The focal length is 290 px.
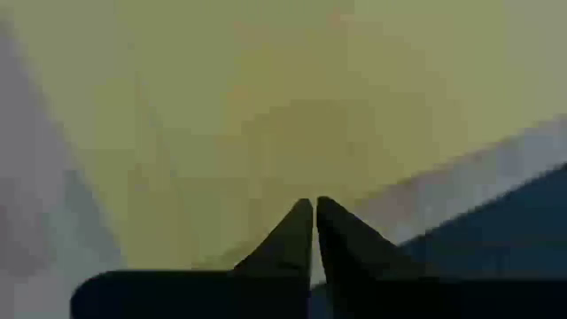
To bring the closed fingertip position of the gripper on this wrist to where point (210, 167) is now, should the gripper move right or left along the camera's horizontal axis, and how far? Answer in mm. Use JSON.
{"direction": "left", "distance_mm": 42}

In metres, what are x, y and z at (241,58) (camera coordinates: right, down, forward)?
(-0.018, -0.042, 0.118)

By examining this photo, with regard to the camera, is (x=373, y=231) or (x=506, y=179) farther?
(x=506, y=179)

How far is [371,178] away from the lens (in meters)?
0.125

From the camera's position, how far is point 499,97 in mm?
122

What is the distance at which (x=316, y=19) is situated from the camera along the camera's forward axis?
4.61 inches

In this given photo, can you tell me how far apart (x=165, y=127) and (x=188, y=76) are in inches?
0.92

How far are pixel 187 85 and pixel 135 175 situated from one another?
4.5 cm

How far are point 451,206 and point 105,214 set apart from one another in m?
0.153

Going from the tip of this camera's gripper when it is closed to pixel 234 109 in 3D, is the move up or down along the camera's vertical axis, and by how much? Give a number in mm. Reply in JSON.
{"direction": "up", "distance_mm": 40}

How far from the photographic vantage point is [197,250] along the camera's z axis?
127 millimetres

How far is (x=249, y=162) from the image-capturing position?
0.404 feet

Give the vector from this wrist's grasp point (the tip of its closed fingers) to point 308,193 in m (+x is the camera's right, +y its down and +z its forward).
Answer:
(0.000, -0.004, 0.017)

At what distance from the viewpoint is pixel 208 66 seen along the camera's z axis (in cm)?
11.8

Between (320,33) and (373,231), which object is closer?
(373,231)

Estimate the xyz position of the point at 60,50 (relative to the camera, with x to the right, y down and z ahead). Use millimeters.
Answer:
(-92, -45, 116)

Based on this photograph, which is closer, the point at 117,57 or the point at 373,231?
the point at 373,231

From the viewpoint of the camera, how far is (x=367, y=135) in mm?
124

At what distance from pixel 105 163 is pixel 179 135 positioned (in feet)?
0.112

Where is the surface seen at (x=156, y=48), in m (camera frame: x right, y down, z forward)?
(-0.052, -0.046, 0.117)

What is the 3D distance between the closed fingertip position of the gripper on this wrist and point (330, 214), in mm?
22

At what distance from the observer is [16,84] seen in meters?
0.118

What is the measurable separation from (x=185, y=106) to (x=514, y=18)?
0.464 feet

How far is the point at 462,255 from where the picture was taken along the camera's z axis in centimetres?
13.0

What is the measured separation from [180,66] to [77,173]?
0.210 feet
